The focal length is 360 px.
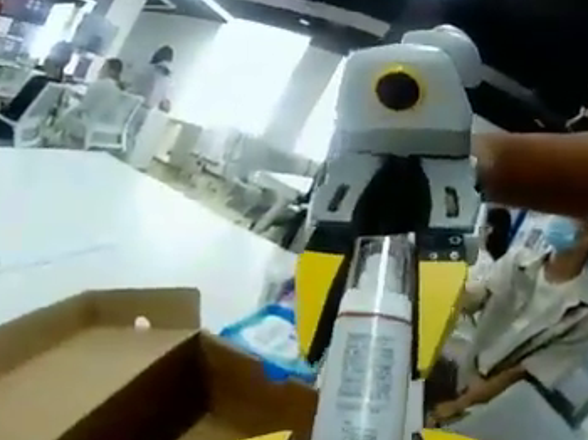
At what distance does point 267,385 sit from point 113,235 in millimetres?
460

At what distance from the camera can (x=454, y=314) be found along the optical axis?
0.390 feet

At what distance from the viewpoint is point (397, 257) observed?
13.6 centimetres

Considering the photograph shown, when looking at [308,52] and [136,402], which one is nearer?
[136,402]

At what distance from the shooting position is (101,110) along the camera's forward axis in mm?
2566

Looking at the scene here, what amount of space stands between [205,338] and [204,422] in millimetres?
89

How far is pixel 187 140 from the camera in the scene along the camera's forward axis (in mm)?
4735

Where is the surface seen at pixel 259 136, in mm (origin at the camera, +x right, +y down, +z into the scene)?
(-505, -1174, 4917)

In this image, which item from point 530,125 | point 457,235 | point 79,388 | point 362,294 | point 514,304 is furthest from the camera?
point 530,125

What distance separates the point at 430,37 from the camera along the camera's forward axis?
188 millimetres

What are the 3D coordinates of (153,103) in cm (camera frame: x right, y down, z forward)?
(-144.1, -120.4, 327.2)

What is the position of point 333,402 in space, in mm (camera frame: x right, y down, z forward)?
(10, 53, 94)

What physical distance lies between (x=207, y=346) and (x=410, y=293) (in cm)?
22.4

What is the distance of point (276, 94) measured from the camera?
16.314 feet

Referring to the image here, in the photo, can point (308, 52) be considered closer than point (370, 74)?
No

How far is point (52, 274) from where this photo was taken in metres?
0.407

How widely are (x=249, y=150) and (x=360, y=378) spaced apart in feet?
15.828

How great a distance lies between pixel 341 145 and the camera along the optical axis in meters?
0.204

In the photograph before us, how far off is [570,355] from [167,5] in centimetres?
693.7

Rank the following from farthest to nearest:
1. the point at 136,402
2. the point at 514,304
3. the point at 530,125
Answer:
1. the point at 530,125
2. the point at 514,304
3. the point at 136,402

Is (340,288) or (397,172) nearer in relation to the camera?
(340,288)

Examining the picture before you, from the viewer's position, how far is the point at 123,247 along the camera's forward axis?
573mm

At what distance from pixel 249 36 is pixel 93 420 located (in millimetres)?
5798
